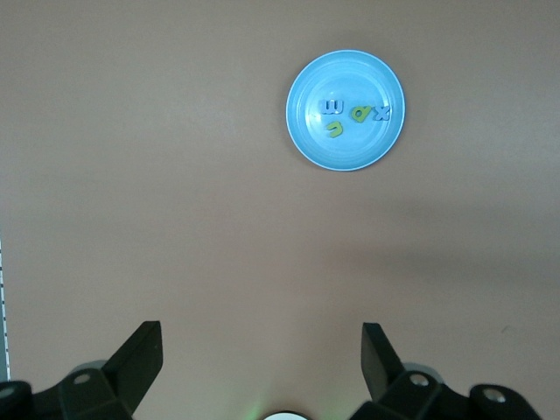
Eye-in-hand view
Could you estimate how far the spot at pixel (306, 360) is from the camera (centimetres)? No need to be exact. About 69 cm
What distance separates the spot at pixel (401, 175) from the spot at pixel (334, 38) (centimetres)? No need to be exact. About 26 cm
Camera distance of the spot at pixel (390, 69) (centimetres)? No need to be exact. About 55 cm
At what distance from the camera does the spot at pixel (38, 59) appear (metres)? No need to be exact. About 0.64 m
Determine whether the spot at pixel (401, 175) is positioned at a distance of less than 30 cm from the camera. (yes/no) No
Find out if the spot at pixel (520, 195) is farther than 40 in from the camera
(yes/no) No
